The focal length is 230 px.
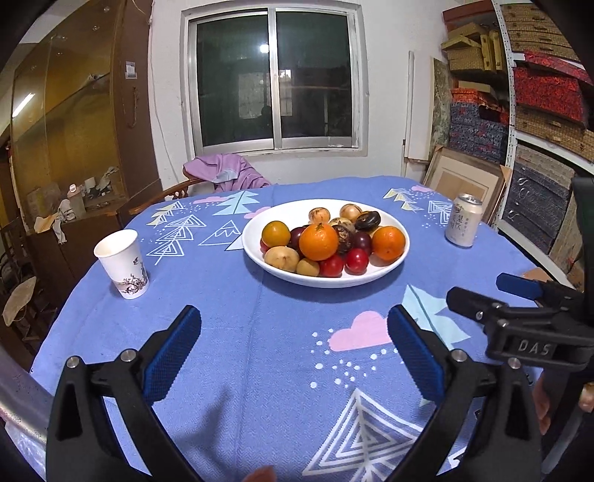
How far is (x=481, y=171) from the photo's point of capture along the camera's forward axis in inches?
36.22

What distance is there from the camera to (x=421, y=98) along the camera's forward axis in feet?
3.756

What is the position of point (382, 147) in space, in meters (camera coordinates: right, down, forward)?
(0.611, -0.662, 1.377)

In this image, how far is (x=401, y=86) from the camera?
1133 millimetres

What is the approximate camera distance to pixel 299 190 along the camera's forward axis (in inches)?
23.36

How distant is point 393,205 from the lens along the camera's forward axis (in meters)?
0.507

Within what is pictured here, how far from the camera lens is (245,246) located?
12.13 inches

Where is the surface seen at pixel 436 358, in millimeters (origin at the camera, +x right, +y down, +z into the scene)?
(51, 41, 63)

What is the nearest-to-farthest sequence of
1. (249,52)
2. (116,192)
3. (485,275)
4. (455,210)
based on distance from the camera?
(485,275) → (455,210) → (116,192) → (249,52)

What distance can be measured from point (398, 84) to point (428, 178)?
2.299 feet

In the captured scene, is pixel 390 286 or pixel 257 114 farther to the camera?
pixel 257 114

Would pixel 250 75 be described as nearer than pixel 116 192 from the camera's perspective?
No

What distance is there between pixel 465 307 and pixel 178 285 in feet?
1.093

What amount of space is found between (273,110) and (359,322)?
1428 millimetres

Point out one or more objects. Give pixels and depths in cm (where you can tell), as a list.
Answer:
- white bowl (256,256)
- can (464,220): 32.2 cm
- paper cup (123,264): 23.8 cm

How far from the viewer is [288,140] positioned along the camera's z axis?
141.2 cm

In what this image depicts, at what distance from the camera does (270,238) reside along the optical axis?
295 mm

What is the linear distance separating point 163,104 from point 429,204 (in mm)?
1488
